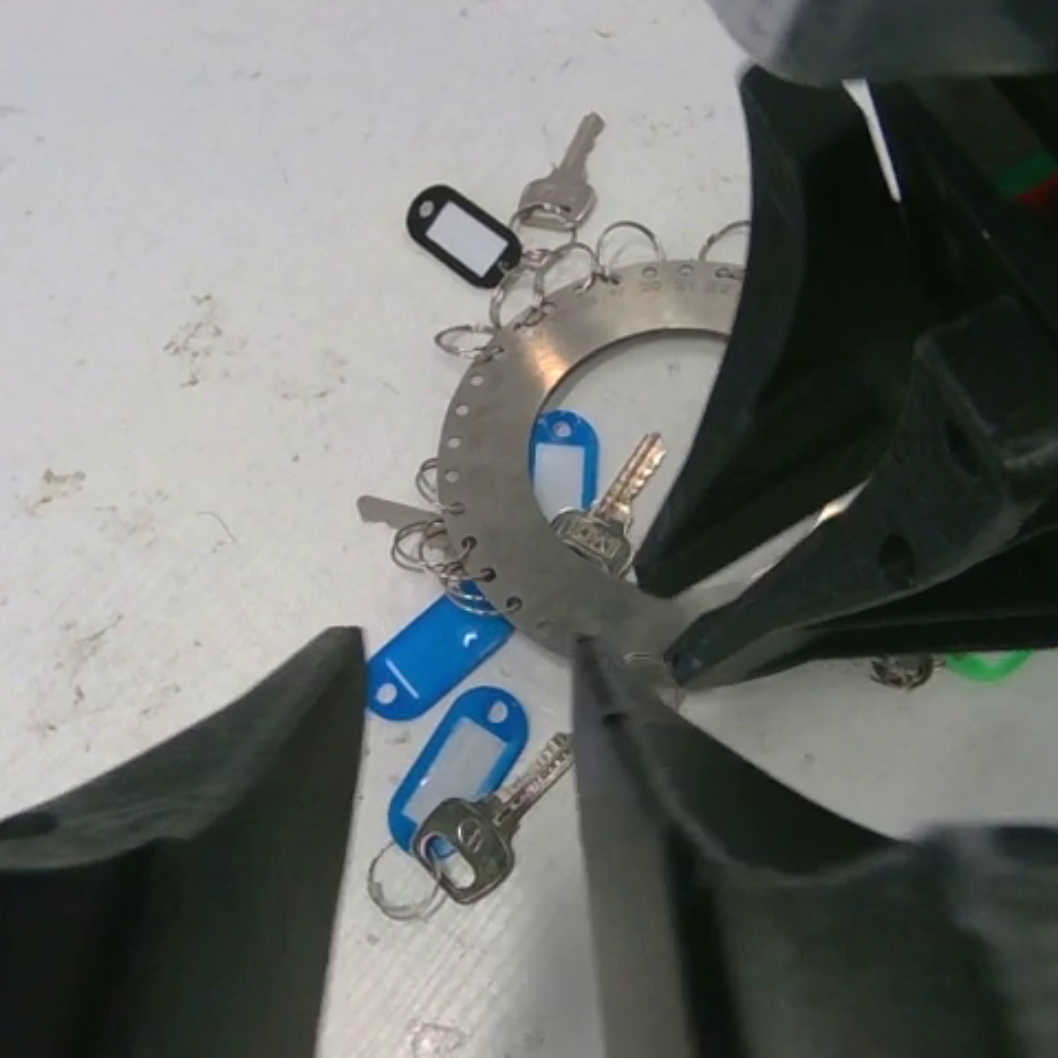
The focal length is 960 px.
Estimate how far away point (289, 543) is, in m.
0.29
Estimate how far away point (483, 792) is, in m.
0.25
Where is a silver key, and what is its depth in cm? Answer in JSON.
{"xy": [560, 197], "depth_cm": 32.6}
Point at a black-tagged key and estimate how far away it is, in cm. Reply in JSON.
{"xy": [455, 230], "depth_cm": 32.8}
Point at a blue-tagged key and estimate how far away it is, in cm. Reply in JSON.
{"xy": [474, 748], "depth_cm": 25.3}
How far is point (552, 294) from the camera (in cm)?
30.9
